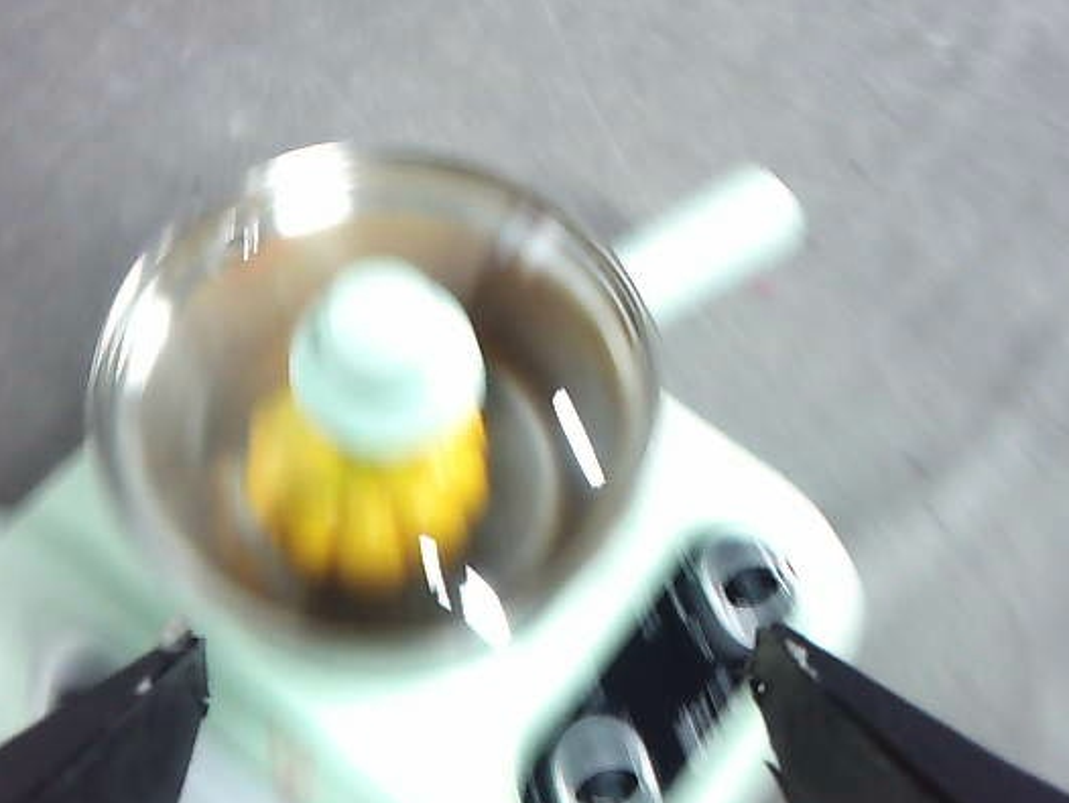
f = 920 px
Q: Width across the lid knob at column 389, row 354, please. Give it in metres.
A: 0.05 m
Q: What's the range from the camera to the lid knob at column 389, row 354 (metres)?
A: 0.22 m
